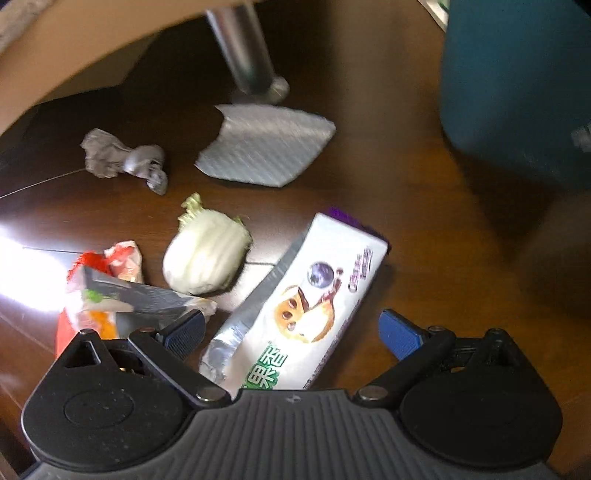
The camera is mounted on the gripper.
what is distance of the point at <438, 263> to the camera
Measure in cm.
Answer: 21.3 centimetres
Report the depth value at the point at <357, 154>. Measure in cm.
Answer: 26.1 centimetres
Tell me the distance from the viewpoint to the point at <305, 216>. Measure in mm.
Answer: 241 millimetres
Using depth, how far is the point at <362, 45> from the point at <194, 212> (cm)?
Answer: 34.7 centimetres
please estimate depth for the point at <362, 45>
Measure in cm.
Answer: 33.3 centimetres
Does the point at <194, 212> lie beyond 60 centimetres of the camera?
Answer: no
